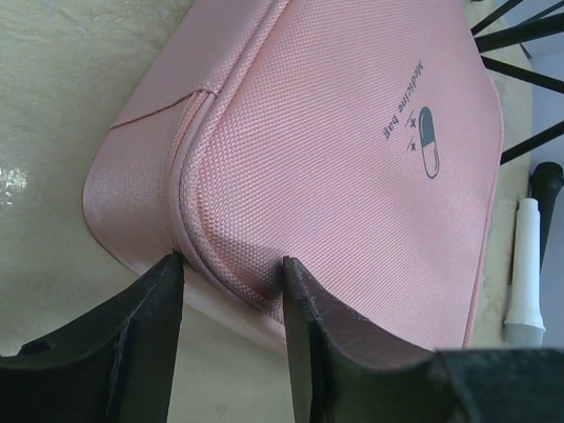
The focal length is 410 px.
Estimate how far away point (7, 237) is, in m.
0.17
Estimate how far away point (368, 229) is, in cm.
17.8
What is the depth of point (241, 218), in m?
0.13
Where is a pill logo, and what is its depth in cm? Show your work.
Pixel: (426, 122)
Edge pixels: (423, 107), (433, 177)
Span in pixels = √((433 − 423)² + (177 − 107)²) = 71 px
True span ≈ 3.8 cm
Depth = focal length × true span / span in pixels = 410 × 3.8 / 71 = 21.9 cm
